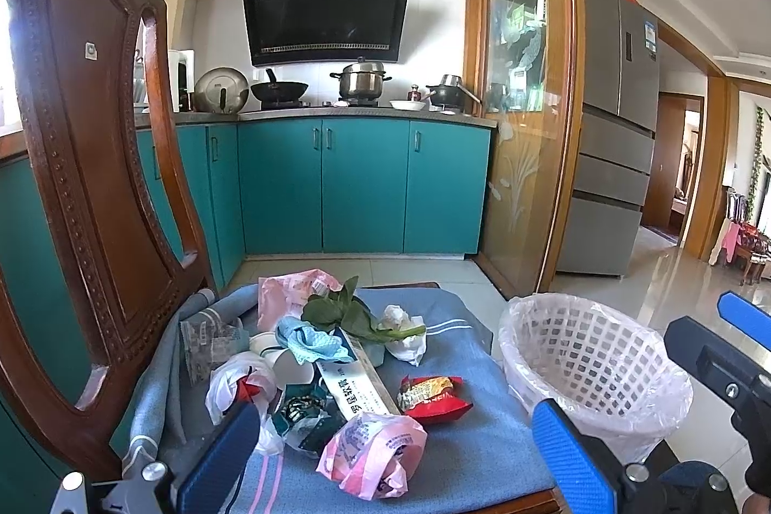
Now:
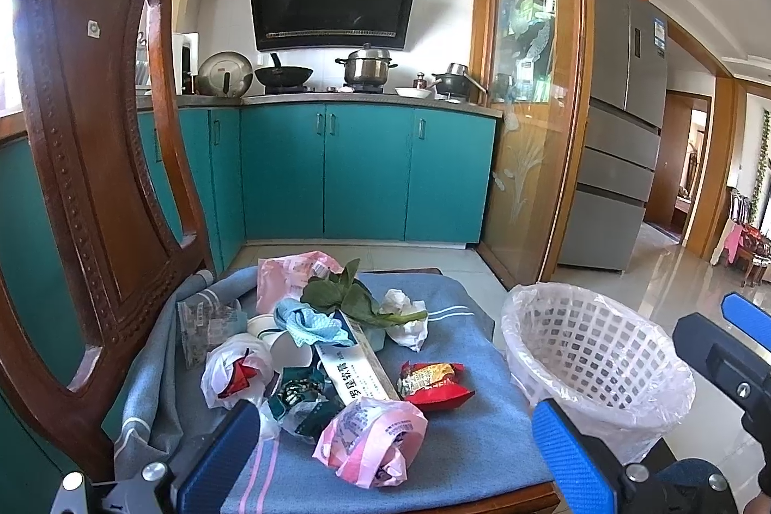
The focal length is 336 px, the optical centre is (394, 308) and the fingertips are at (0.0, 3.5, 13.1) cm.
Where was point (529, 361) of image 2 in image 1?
[526, 373]
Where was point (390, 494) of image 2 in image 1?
[393, 505]
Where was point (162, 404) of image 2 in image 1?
[169, 421]
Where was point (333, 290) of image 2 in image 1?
[332, 308]
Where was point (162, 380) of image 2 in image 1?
[167, 398]
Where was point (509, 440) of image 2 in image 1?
[509, 450]
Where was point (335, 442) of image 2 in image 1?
[338, 456]
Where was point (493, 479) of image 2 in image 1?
[494, 488]
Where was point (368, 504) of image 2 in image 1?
out of view
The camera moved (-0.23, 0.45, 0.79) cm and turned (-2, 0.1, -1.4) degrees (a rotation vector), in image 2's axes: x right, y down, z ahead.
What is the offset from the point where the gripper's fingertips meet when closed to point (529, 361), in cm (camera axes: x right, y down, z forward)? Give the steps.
Same point in image 1: (526, 373)
Lens distortion: small
Without the rotation = (526, 373) rotated by (2, -0.1, 1.4) degrees = (523, 364)
Shift in x = 523 − 529 = -6 px, too small to triangulate
Depth by eye ≈ 30.9 cm
Right of the camera ≈ 13.4 cm
Down from the camera ≈ 5.2 cm
Offset = (right, down, depth) − fingertips = (13.4, 5.2, 30.9) − (0.0, 3.5, 13.1) = (13.4, 1.7, 17.8) cm
Would the fingertips close on that exact spot? no
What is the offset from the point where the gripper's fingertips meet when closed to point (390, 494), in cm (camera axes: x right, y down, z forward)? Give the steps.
Same point in image 1: (393, 505)
Lens distortion: too large to triangulate
Depth by eye ≈ 22.8 cm
Right of the camera ≈ -0.2 cm
Down from the camera ≈ 14.2 cm
Offset = (right, down, depth) − fingertips = (-0.2, 14.2, 22.8) − (0.0, 3.5, 13.1) = (-0.2, 10.7, 9.7) cm
Would the fingertips close on that exact spot? no
